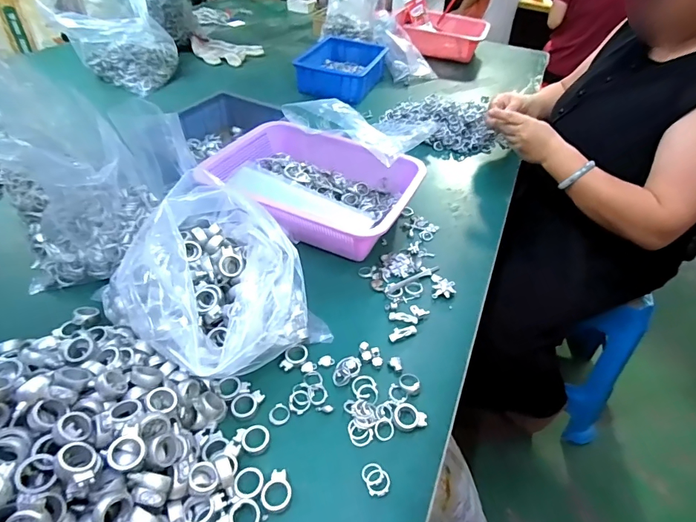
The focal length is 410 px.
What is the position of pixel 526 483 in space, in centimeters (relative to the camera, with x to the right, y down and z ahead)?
(47.2, 58.6, 106.5)

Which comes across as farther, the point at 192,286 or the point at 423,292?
the point at 423,292

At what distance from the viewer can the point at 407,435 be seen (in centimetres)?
41.3

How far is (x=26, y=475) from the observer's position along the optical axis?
0.322 metres

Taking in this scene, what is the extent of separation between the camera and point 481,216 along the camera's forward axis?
2.261 ft

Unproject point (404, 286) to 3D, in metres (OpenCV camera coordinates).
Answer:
(0.079, 0.035, 0.563)

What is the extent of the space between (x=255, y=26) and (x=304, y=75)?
0.564m

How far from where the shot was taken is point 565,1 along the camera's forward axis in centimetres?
165.5

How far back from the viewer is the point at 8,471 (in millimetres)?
313

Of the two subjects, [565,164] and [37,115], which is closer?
[37,115]

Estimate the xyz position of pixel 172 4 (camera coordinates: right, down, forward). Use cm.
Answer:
(-43.5, -64.2, 106.4)

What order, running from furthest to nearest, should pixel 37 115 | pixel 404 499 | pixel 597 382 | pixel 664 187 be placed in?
pixel 597 382 → pixel 664 187 → pixel 37 115 → pixel 404 499

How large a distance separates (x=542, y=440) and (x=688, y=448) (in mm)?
370

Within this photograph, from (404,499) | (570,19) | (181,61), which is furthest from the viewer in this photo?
(570,19)

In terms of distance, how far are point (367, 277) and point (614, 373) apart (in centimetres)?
74.8

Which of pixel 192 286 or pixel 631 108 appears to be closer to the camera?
pixel 192 286

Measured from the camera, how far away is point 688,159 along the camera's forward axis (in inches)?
24.21

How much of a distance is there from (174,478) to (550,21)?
2108 mm

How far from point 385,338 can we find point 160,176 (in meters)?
0.410

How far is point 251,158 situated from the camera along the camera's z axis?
682 mm

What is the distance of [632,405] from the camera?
1.124 meters

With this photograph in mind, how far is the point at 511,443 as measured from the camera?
1134mm

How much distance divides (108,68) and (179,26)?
25.8 centimetres
